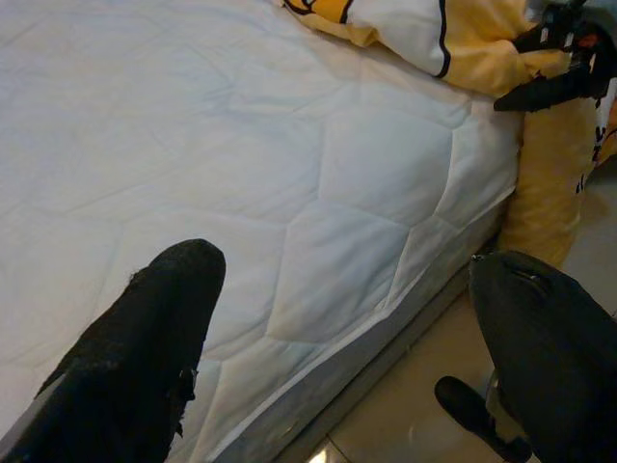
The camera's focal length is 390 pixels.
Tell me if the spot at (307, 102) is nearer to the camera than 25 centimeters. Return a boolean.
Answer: False
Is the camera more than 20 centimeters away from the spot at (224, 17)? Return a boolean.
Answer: True
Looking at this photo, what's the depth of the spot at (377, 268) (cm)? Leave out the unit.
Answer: 34
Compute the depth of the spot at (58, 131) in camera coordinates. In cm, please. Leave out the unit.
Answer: 37
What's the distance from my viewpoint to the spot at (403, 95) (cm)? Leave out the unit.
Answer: 37
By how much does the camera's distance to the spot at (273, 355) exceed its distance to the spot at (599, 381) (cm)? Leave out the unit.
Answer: 24
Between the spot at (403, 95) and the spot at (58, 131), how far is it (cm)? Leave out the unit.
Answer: 33
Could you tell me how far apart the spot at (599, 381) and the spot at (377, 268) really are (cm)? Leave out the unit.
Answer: 28
